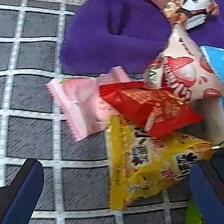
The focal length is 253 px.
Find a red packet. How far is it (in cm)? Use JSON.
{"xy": [150, 108], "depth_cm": 16.7}
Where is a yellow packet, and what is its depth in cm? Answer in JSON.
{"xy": [146, 161], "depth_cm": 16.3}
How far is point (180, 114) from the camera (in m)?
0.173
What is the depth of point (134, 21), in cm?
27.5
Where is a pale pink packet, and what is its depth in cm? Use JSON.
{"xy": [77, 104], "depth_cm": 18.3}
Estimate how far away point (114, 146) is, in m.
0.188
